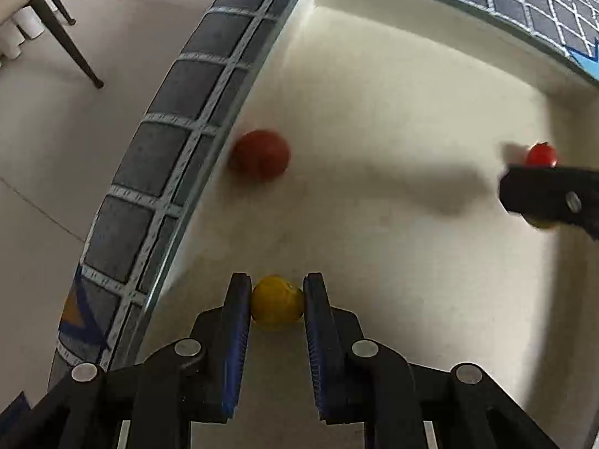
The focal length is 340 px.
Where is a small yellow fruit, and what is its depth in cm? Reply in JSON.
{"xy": [276, 306], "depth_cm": 11.0}
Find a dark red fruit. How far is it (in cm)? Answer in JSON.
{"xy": [260, 153], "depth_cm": 13.4}
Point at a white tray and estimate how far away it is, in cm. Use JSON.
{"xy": [383, 51], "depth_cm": 17.5}
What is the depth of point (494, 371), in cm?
11.6
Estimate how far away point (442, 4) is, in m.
0.155
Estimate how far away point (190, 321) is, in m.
0.127
